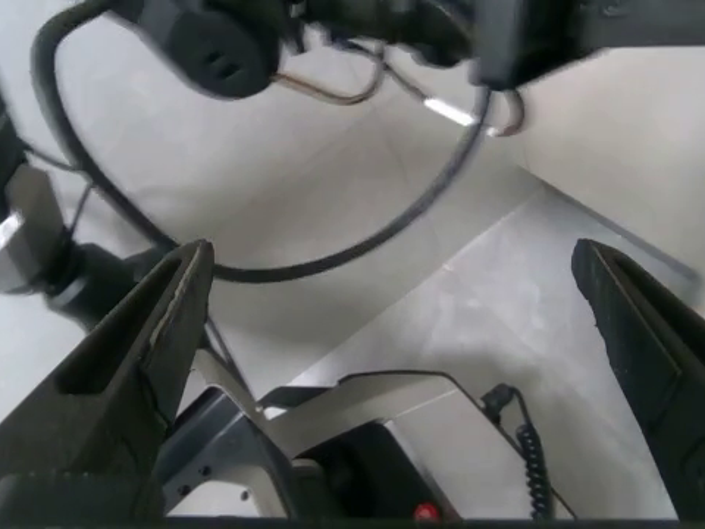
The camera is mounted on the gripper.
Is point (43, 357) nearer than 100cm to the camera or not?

yes

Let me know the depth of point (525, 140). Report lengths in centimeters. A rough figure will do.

85cm

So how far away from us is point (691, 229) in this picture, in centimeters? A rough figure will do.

62cm

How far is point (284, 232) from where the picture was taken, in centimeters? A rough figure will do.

79cm

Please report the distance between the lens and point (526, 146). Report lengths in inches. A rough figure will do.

34in

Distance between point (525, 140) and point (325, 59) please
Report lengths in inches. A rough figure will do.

16in

